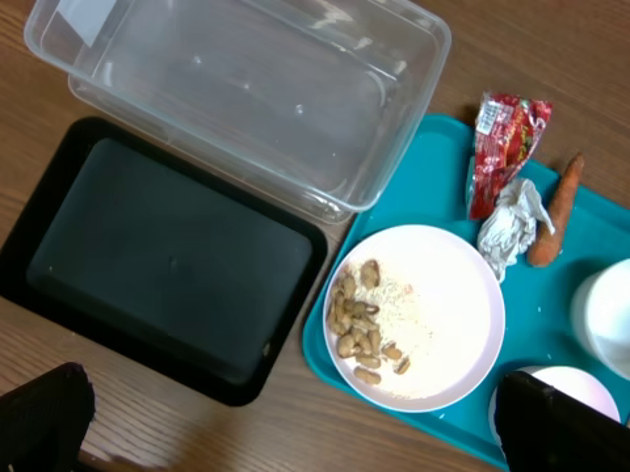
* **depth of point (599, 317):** 46.4 cm
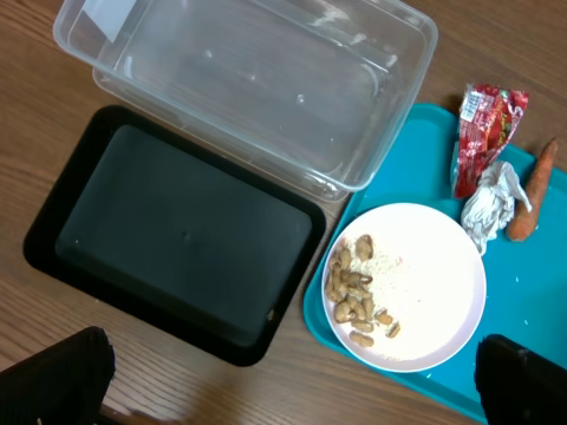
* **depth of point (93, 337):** 8.9 cm
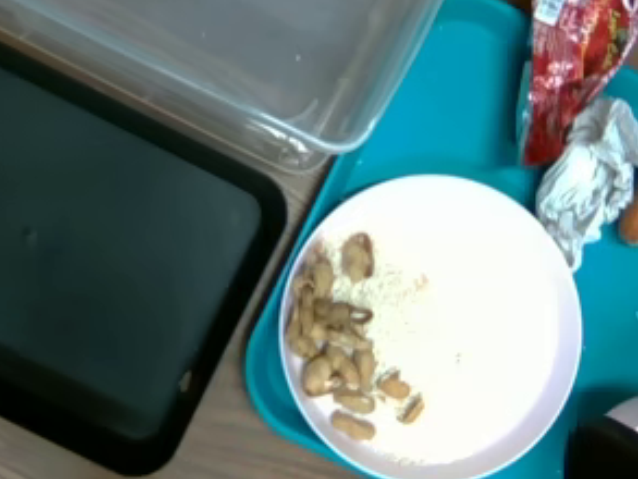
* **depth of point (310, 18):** 44.4 cm
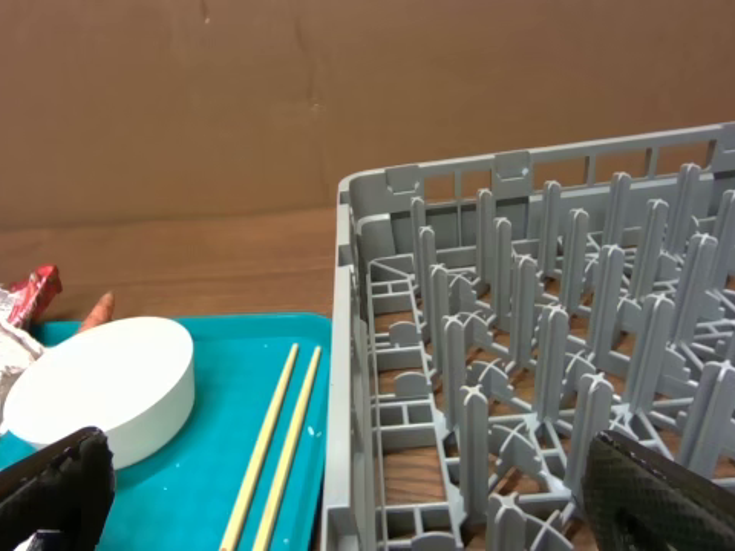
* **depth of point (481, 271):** 42.9 cm
